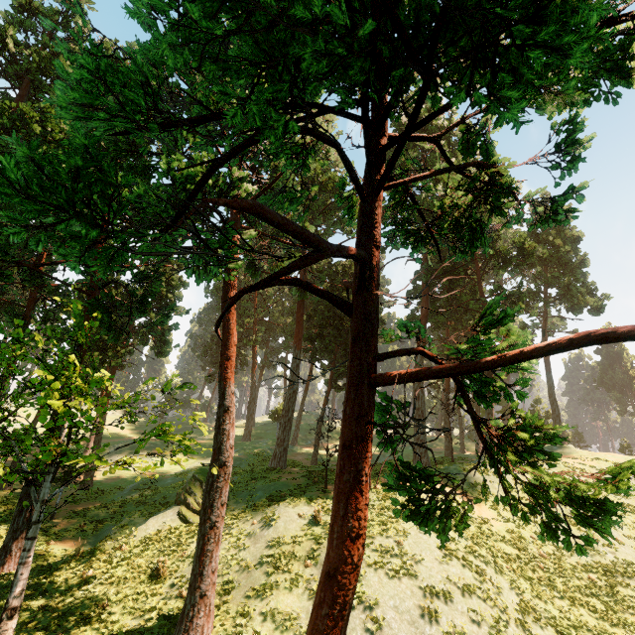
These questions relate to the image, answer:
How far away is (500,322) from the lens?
4.77 meters

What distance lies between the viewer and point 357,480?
397cm

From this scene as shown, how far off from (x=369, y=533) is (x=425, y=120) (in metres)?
17.1

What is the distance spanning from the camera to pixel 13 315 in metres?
23.5

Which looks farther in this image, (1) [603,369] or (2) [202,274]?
(1) [603,369]

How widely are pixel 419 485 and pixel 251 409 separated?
48.4 metres

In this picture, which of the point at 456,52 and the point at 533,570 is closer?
the point at 456,52

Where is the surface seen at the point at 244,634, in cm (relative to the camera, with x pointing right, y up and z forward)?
(-258, -1122, 1123)

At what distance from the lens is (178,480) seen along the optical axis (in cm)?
2991

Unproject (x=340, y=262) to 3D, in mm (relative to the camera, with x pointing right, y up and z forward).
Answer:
(2807, 6629, 38219)

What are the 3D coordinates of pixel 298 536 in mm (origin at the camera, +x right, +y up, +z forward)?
(-989, -11186, 16234)

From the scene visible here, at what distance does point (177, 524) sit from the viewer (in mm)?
19156

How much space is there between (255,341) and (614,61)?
48.5 metres

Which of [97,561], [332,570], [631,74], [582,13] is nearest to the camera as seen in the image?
[582,13]

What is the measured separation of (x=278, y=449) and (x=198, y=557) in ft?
52.6

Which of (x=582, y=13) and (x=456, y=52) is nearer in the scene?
(x=582, y=13)

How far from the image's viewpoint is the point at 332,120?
2103 centimetres

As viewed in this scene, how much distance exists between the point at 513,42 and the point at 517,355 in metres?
2.43

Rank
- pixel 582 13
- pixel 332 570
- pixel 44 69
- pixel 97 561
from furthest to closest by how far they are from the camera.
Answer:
pixel 44 69 → pixel 97 561 → pixel 332 570 → pixel 582 13

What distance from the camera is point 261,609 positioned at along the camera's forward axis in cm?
1210

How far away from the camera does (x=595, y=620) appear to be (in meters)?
14.2

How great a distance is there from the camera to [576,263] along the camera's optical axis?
36156mm

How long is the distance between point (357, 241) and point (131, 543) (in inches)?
839
